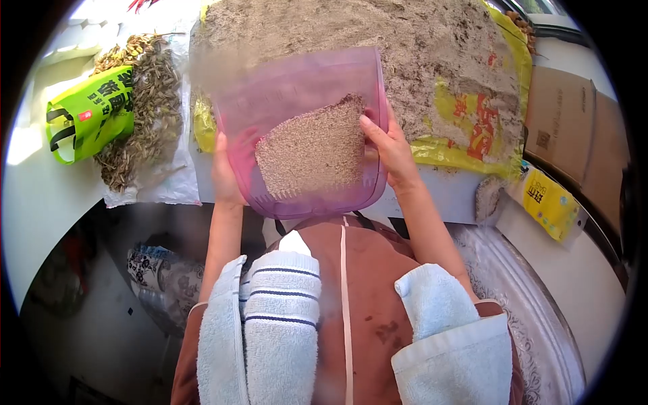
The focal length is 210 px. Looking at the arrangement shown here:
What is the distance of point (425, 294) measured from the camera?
0.476ft

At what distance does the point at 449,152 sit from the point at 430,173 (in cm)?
8.5

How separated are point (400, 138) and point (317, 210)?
0.189 m

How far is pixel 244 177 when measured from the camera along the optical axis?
0.331 metres

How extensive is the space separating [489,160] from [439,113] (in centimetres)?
26.4

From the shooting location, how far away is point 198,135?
15.44 inches

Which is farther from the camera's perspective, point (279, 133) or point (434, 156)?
point (434, 156)

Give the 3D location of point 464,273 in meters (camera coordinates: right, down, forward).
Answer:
(0.242, 0.100, 0.273)

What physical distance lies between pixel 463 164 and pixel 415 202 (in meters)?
0.372

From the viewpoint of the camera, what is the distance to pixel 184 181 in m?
0.470

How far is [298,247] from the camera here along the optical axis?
219mm

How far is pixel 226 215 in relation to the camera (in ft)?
0.999

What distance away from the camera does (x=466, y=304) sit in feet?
0.416

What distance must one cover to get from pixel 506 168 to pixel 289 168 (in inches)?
28.00

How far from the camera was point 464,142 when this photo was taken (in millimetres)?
455

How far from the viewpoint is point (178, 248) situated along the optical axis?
1.146 metres

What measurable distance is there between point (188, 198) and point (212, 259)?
1.003 ft

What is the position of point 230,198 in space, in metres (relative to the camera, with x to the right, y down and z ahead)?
(-0.134, -0.024, 0.294)

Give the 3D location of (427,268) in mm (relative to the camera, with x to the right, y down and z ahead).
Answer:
(98, 49, 164)
